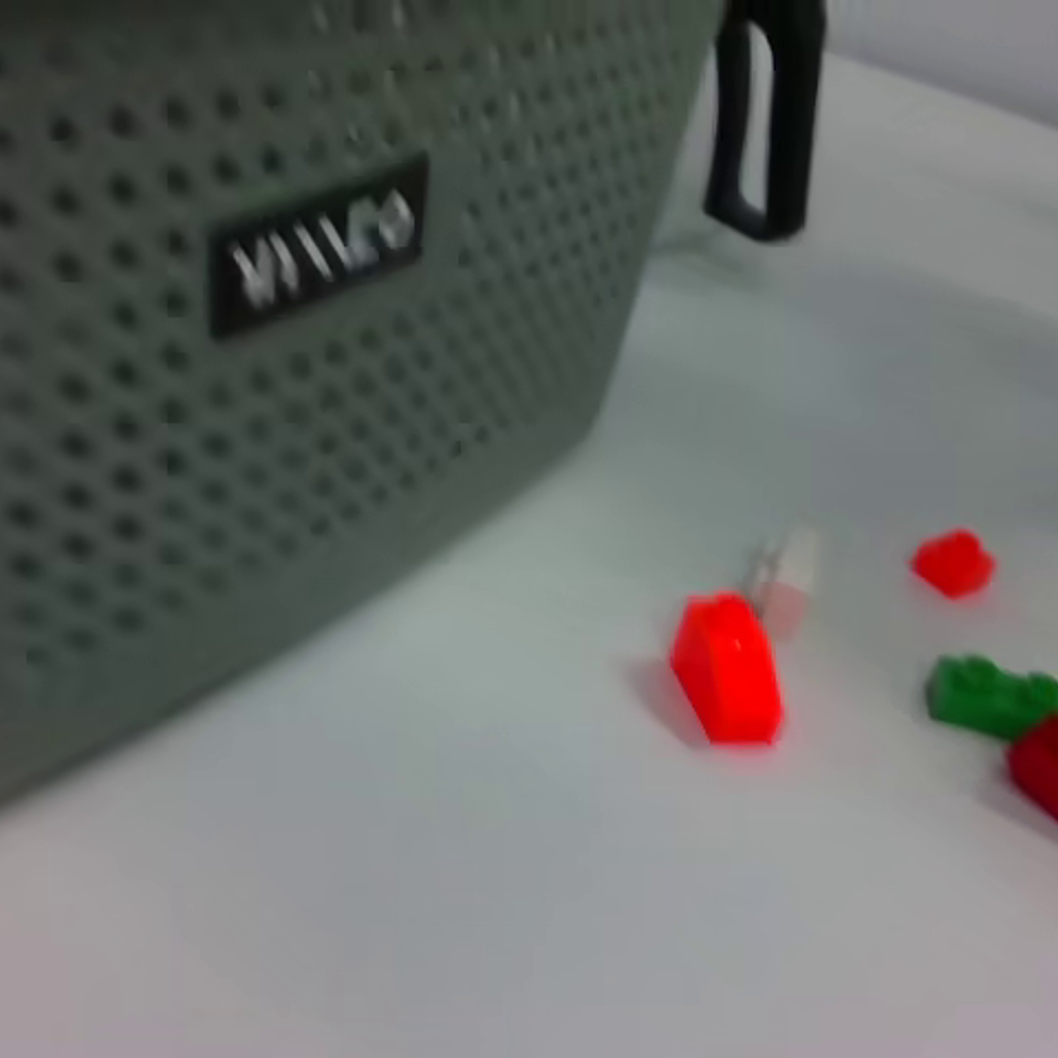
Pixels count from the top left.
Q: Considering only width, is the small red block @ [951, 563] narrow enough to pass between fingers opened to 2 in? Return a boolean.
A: true
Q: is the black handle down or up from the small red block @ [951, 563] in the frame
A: up
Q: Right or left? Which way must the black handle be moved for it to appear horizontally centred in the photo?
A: left
